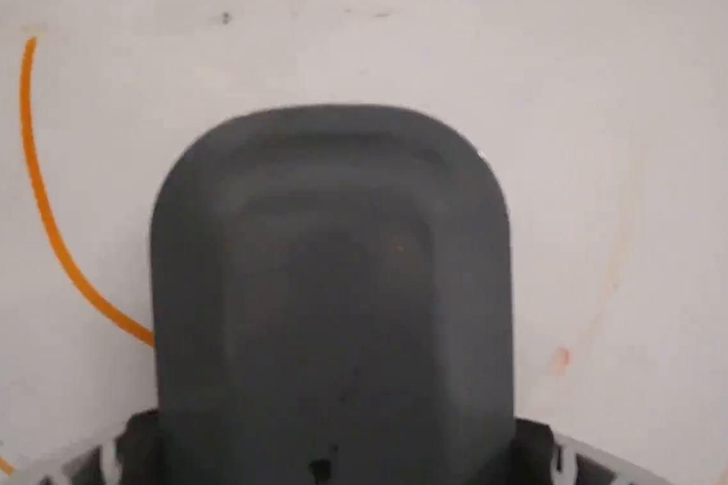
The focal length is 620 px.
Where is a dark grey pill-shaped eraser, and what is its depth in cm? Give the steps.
Position in the image: (328, 246)
Edges: (163, 448), (512, 437)
Size in the image = √((512 − 163)² + (448 − 437)²) = 349 px
Real size ≈ 5.7 cm
Depth = focal length × real size / size in the image = 620 × 5.7 / 349 = 10.1 cm
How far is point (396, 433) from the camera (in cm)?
9.7
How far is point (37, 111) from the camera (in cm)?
12.1
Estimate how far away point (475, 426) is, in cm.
9.8
